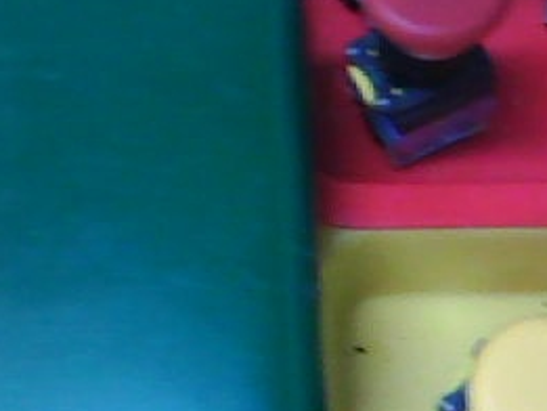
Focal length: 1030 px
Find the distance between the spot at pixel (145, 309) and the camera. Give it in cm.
24.3 centimeters.
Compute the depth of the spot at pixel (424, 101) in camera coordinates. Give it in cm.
29.3 centimeters.
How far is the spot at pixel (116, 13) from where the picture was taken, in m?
0.271 meters.
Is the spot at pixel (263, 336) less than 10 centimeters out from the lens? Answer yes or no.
No.
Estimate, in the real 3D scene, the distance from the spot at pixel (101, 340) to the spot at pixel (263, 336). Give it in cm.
3.8 centimeters.
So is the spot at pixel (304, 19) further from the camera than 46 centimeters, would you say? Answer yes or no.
No.
